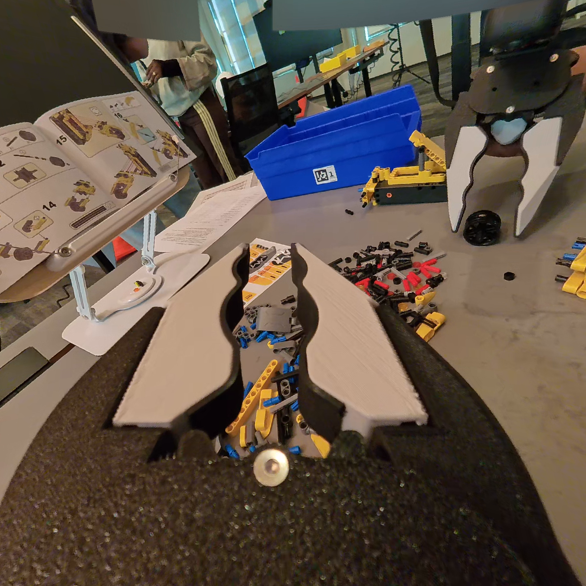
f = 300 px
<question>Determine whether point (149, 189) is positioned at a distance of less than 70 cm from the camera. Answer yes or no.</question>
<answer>Yes.</answer>
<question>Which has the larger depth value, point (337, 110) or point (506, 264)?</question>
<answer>Point (337, 110).</answer>
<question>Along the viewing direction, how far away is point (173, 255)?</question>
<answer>About 55.0 cm.</answer>
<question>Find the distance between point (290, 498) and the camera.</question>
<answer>About 5.0 cm.</answer>
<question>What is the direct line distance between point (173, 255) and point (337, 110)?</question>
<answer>About 46.6 cm.</answer>
